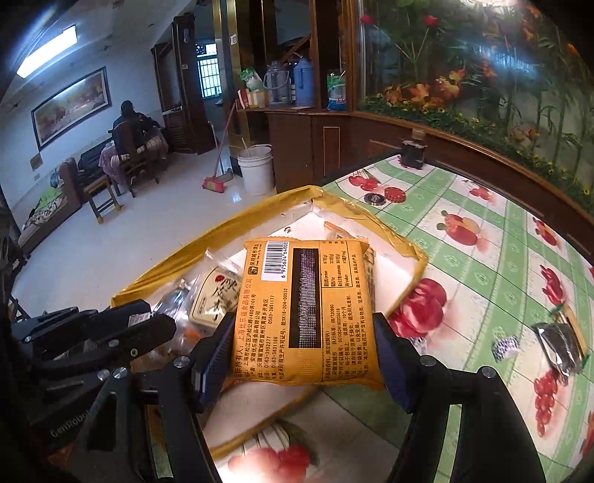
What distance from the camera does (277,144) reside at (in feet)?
5.00

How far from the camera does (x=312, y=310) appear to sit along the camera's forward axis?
0.361ft

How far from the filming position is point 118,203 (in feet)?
6.95

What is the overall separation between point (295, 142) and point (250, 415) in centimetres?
153.1

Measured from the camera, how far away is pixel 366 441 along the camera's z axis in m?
0.12

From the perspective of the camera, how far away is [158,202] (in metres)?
2.05

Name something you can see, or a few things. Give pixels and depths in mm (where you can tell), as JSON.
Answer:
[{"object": "small wrapped candy", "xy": [502, 347]}, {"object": "dark jar", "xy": [411, 151], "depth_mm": 442}, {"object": "silver packet", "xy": [561, 345]}, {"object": "large orange snack packet", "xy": [304, 311], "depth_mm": 109}]

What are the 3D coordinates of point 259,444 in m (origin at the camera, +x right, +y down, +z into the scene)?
(-0.033, 0.143, 0.128)

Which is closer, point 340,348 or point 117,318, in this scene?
point 340,348

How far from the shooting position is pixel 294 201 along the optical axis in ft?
0.97

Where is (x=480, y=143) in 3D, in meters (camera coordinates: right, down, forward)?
(0.875, -0.553, 0.773)

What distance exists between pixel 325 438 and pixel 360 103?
1484mm

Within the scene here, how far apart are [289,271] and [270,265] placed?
11 mm

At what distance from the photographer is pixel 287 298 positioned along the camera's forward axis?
0.374ft

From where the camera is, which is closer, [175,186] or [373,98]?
[373,98]

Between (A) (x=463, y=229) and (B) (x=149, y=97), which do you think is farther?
(B) (x=149, y=97)

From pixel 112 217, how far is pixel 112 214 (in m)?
0.12

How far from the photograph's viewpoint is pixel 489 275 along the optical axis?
0.23 meters
